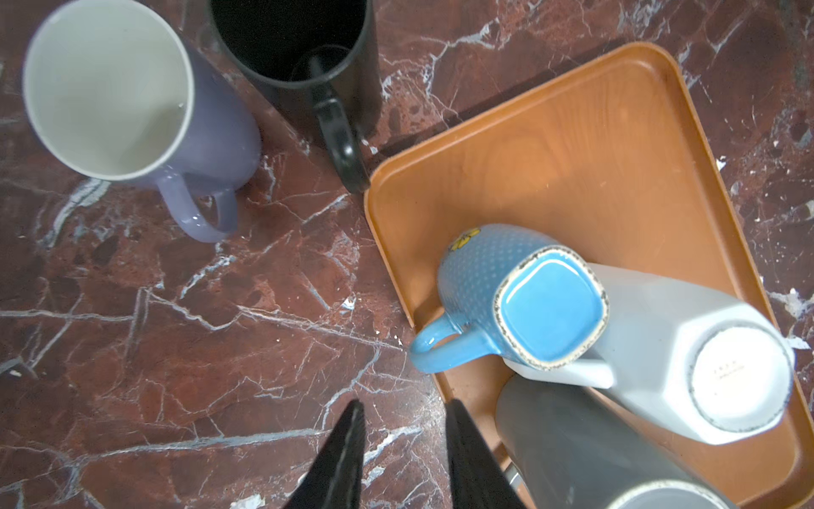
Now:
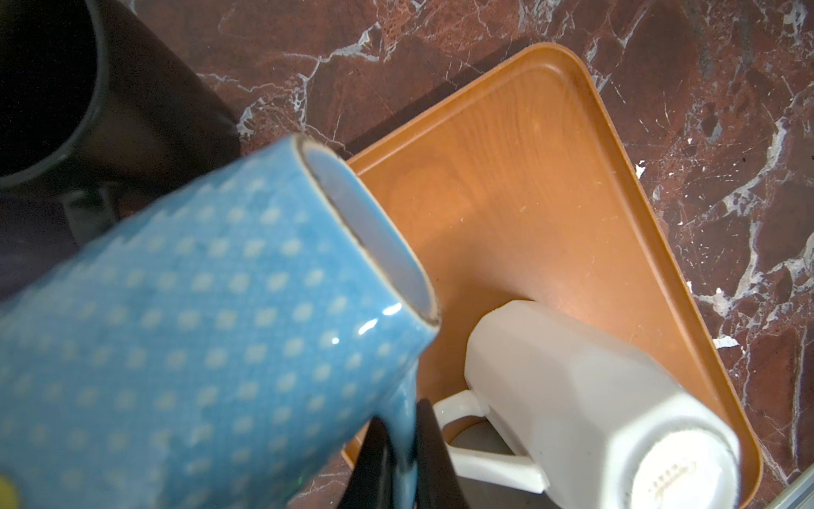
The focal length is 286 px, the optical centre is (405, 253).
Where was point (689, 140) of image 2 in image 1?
[776, 143]
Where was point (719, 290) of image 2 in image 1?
[793, 291]
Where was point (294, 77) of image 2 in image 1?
[426, 56]
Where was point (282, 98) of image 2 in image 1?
[415, 71]
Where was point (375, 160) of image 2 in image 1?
[480, 127]
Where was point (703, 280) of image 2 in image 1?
[777, 278]
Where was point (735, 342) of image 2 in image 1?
[806, 346]
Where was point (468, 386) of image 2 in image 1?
hidden
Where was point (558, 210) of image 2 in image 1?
[636, 189]
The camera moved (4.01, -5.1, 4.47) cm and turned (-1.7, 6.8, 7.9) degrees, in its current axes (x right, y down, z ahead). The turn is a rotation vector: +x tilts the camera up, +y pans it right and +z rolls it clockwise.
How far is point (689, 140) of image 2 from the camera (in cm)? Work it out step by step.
Match in image 1: (776, 143)
Lens distortion: small
With the camera's turn undone = (776, 143) rotated by (1.7, -6.8, -7.9) degrees = (685, 105)
Parallax in y = 105 - 140 = -35 px
Pixels from centre = 105 - 253 = -148 px
Depth = (focal length * move down - pixels from centre * move ahead) / parallax = (286 * (-5.1) - (-148) * 4.47) / (-35) = (-1458.6 - (-661.56)) / (-35) = -797.04 / (-35) = 22.8 cm
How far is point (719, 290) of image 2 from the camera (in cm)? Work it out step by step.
Match in image 1: (793, 291)
Lens distortion: small
With the camera's turn undone = (793, 291) rotated by (1.7, -6.8, -7.9) degrees = (710, 234)
Parallax in y = 234 - 290 = -56 px
Pixels from centre = 234 - 253 = -19 px
Depth = (focal length * move down - pixels from centre * move ahead) / parallax = (286 * (-5.1) - (-19) * 4.47) / (-56) = (-1458.6 - (-84.93)) / (-56) = -1373.67 / (-56) = 24.5 cm
